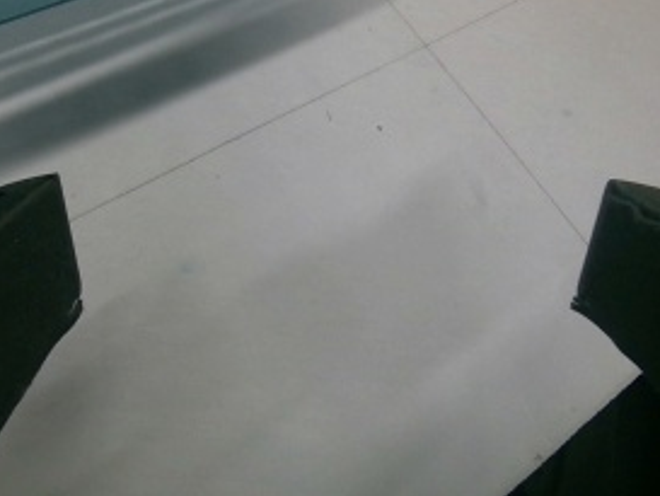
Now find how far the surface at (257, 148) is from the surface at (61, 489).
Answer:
about 3.6 in
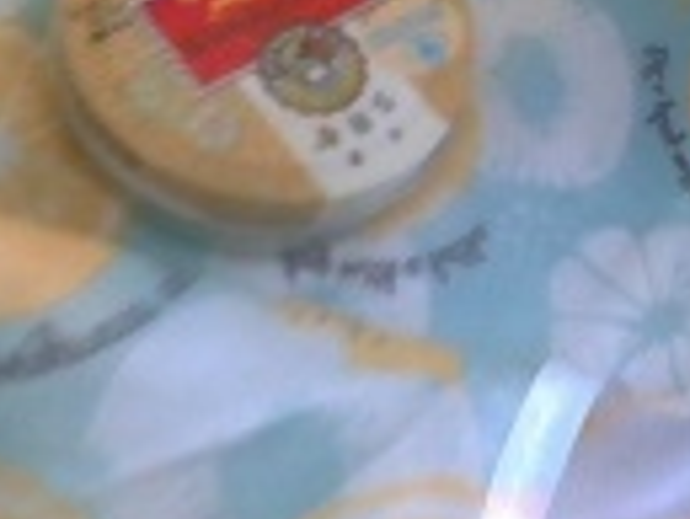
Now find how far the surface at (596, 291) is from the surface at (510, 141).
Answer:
about 1.3 in
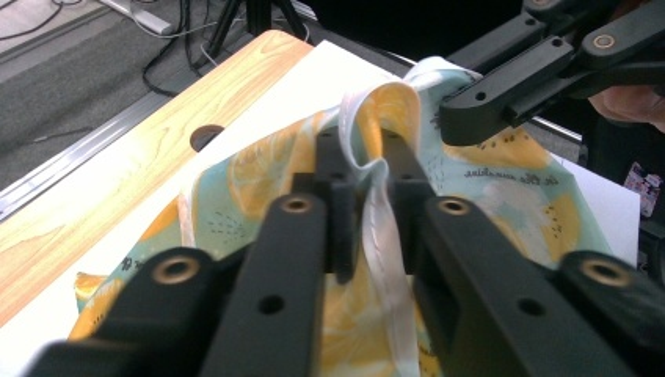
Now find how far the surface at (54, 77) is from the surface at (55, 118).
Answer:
about 8.0 in
